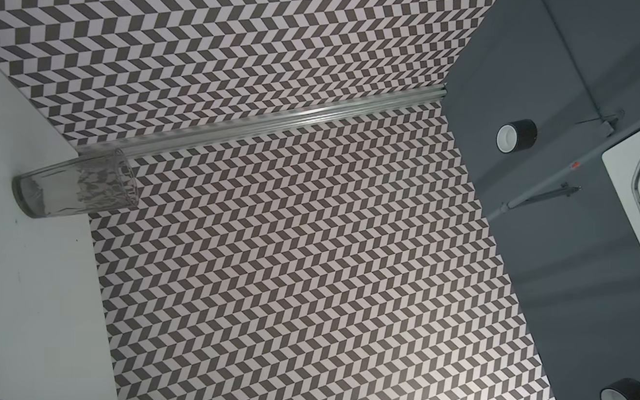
Seen from the camera, the grey tumbler at 78,185 lies at a depth of 46.2 cm.
Of point 533,359 and point 224,12, nearest the camera position is point 224,12.
Of the pair point 145,340 and point 458,384, the one farther out is point 458,384.
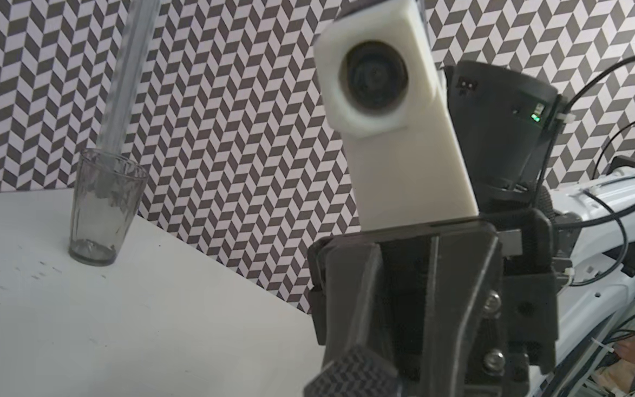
Seen from the camera, point 577,2 lies at a depth of 59.8 cm.
Of point 221,79 and point 631,149, nearest the camera position is point 631,149.
Of the pair point 227,45 and point 333,249, the one farther out is point 227,45.
